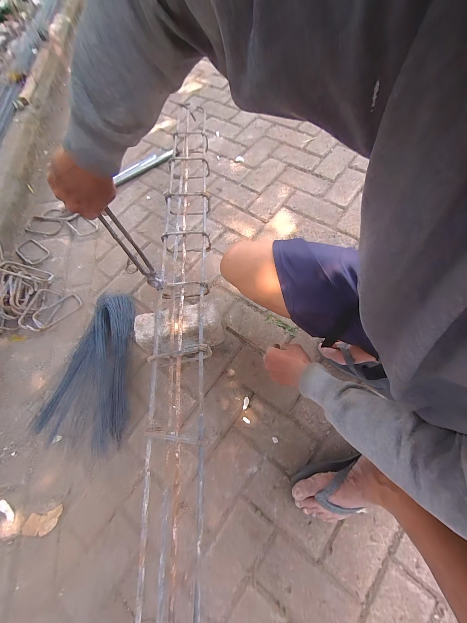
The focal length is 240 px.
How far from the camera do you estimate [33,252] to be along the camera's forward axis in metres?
0.88

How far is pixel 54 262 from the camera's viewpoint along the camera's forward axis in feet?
2.83

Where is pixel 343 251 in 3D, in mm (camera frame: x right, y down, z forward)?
(226, -124, 503)

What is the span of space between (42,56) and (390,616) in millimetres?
2172

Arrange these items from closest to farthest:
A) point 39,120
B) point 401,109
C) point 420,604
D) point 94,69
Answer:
point 401,109
point 94,69
point 420,604
point 39,120

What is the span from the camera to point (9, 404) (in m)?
0.68

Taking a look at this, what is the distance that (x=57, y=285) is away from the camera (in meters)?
0.82

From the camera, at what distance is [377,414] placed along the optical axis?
1.114ft

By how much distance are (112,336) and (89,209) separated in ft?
1.36

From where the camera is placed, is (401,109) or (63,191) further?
(63,191)

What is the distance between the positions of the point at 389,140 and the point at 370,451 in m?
0.38

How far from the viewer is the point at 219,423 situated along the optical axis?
64.5 cm

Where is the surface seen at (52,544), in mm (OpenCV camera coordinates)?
(-415, 533, 561)

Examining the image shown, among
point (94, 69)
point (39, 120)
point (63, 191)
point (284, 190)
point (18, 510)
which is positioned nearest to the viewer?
point (94, 69)

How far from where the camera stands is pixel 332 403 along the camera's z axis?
0.39 meters

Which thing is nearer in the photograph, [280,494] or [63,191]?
[63,191]

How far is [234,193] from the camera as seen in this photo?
957mm

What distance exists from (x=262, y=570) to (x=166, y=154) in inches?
53.25

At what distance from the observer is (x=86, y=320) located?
0.78m

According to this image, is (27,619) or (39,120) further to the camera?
(39,120)

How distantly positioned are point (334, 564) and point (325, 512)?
106 millimetres

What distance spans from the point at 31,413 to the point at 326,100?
0.91m

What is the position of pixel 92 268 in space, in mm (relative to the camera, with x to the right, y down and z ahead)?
(-495, -151, 860)
